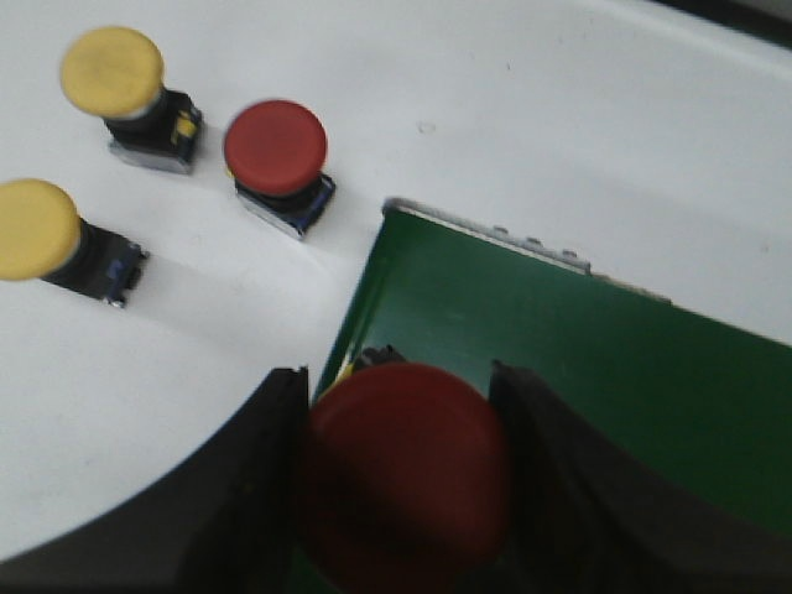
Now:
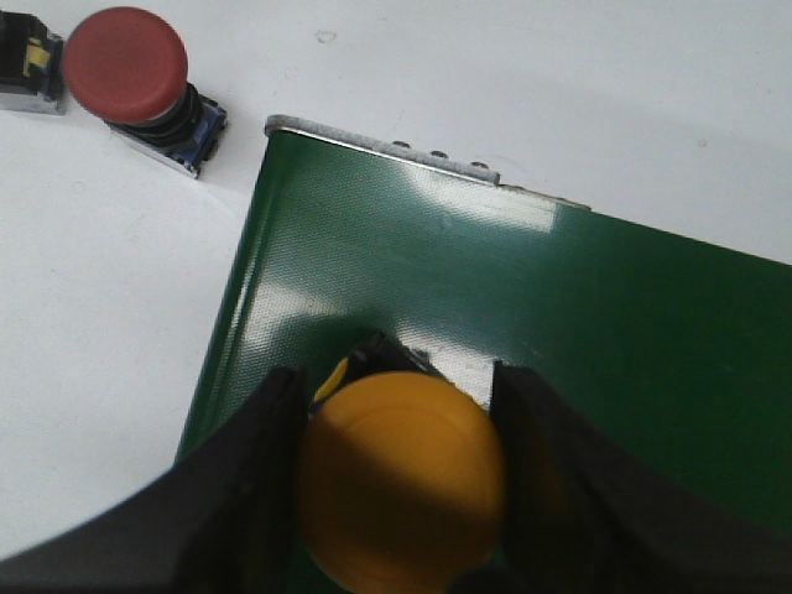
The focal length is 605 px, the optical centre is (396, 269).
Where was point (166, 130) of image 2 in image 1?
[292, 200]
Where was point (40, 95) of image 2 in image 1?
[178, 159]
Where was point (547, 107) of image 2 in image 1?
[620, 203]
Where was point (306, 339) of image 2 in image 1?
hidden
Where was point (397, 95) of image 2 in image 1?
[484, 182]
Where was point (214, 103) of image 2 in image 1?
[329, 178]
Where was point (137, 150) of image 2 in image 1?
[252, 212]
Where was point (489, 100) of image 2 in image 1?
[567, 193]
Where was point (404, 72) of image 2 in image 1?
[491, 162]
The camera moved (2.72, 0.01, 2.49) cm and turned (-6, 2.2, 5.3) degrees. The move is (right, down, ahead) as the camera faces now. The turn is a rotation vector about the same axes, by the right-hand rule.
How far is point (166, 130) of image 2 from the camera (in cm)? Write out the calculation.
Match in image 1: (292, 200)
Lens distortion: small
With the camera's turn undone = (292, 200) rotated by (6, -2.2, -5.3) degrees = (257, 145)
Parallax in x = 257 - 166 = 91 px
Pixels from centre = 257 - 396 = -139 px
Depth = (focal length · move right - pixels from centre · move ahead) / parallax = (605 · 2.72 - (-139) · 2.49) / 91 = (1645.6 - (-346.11)) / 91 = 1991.71 / 91 = 21.9 cm
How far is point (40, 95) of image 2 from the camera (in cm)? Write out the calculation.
Match in image 1: (178, 159)
Lens distortion: small
With the camera's turn undone = (178, 159) rotated by (6, -2.2, -5.3) degrees = (133, 113)
Parallax in x = 133 - 40 = 93 px
Pixels from centre = 133 - 396 = -263 px
Depth = (focal length · move right - pixels from centre · move ahead) / parallax = (605 · 2.72 - (-263) · 2.49) / 93 = (1645.6 - (-654.87)) / 93 = 2300.47 / 93 = 24.7 cm
